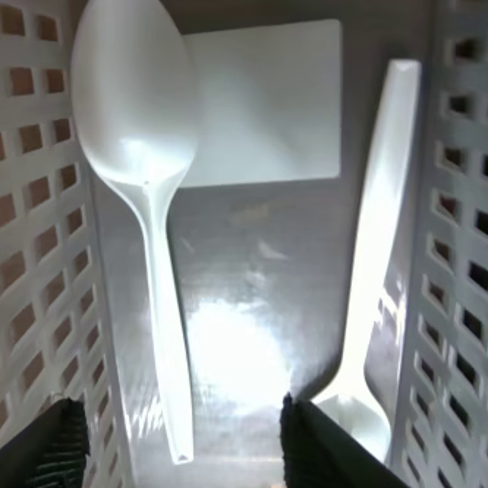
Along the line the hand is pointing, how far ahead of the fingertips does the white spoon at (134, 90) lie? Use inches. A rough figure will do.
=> About 3 inches.
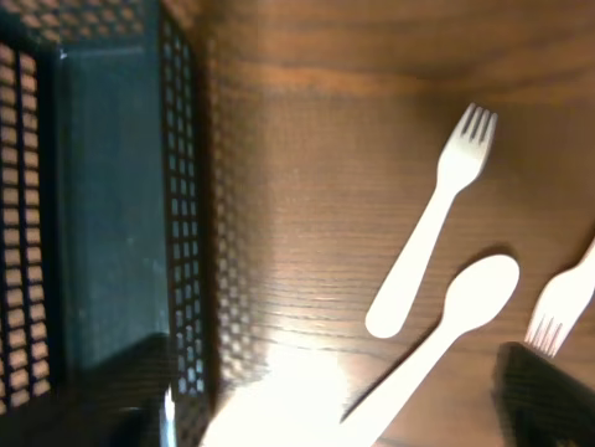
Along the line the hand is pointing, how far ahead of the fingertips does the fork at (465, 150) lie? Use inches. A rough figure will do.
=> About 7 inches.
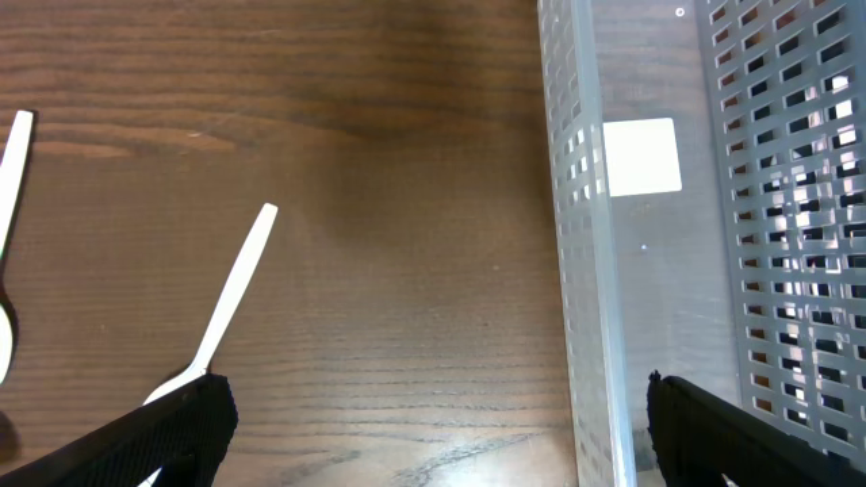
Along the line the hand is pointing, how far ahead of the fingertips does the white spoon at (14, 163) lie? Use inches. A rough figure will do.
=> About 7 inches.
